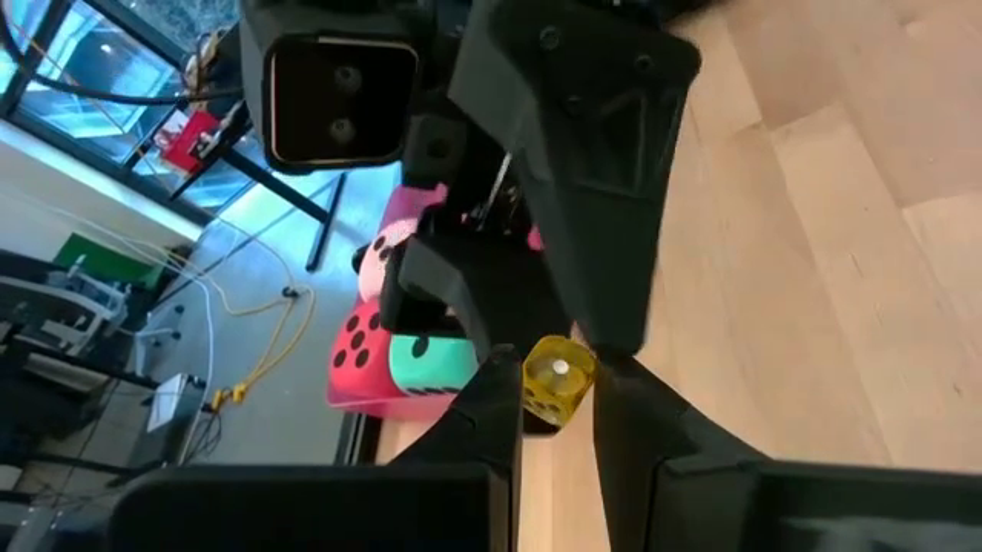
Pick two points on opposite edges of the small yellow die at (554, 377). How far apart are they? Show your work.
Real size ~ 1.9 cm
Edges: (533, 412), (576, 342)
Size in the image = sqrt((576 - 533)**2 + (412 - 342)**2) = 82 px
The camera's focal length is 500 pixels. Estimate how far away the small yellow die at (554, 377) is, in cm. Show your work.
Distance = focal length * real size / size in the image = 500 * 1.9 / 82 = 11.6 cm
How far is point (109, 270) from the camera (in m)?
3.974
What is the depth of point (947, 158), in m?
0.276
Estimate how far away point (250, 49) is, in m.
0.149
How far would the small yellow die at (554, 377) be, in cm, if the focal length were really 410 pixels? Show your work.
Distance = focal length * real size / size in the image = 410 * 1.9 / 82 = 9.5 cm
